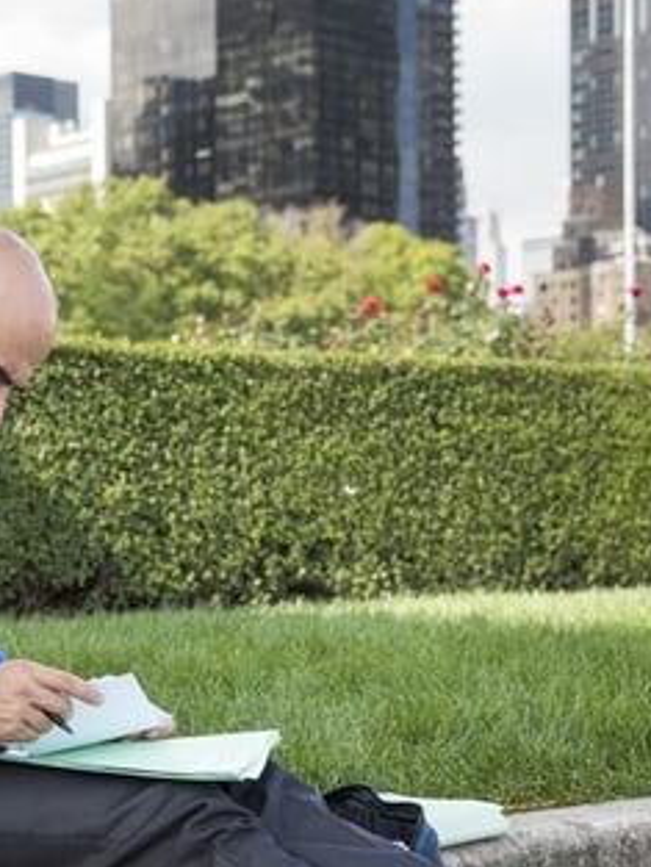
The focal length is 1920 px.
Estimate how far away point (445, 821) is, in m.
4.176
